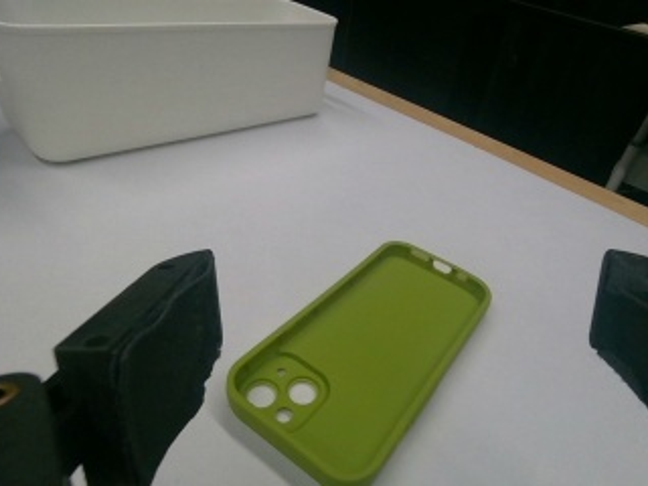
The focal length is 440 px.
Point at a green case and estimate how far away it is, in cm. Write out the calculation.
Pixel: (333, 385)
Edge pixels: (301, 311), (427, 400)
Span in the image = sqrt((427 - 301)^2 + (400 - 311)^2) = 154 px
Physical span: about 7.6 cm
Depth = focal length * physical span / span in the image = 440 * 7.6 / 154 = 21.7 cm
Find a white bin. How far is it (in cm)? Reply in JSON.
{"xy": [124, 75], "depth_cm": 30.7}
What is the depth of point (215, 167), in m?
0.35
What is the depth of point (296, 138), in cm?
41.6
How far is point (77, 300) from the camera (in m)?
0.22
